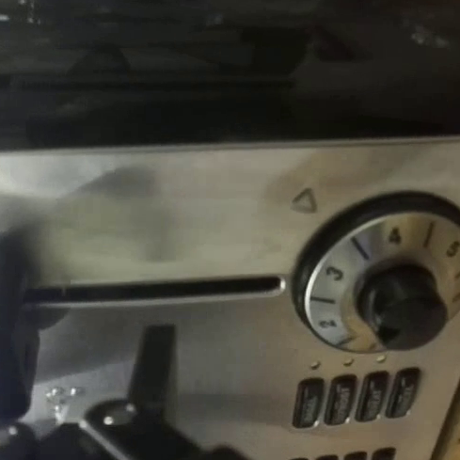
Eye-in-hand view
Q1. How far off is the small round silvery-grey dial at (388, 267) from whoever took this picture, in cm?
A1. 17.0 centimeters

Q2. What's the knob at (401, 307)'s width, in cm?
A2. 1.8 centimeters

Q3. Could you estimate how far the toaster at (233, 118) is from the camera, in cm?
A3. 14.8 centimeters

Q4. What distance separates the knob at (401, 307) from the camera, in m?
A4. 0.166 meters

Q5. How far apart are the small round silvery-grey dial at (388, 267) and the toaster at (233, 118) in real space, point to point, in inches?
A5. 2.1 inches

